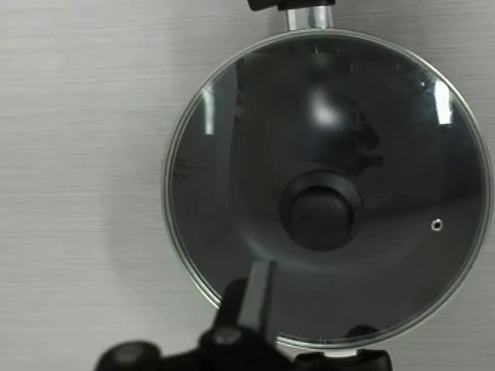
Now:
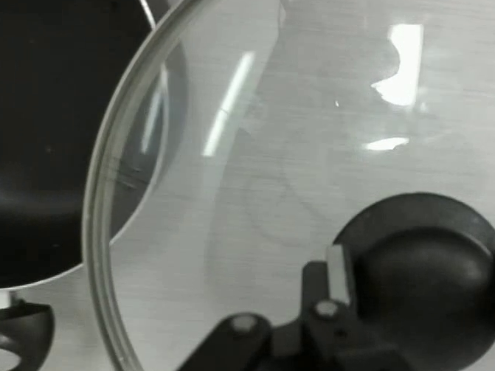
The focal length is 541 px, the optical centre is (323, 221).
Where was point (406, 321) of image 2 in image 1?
moved
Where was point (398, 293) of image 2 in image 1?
moved
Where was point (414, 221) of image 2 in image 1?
moved
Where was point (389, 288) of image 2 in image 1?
moved
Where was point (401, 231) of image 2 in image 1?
moved
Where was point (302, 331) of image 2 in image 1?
on the gripper
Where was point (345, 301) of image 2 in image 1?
on the gripper
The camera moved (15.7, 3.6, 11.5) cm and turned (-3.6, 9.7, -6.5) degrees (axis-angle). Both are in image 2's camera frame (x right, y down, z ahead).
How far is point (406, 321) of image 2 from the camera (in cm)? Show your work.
Same point in image 1: it moved, so can't triangulate
Depth by eye: about 15.2 cm
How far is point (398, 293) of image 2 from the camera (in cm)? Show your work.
Same point in image 1: it moved, so can't triangulate
Depth by eye: about 15.1 cm
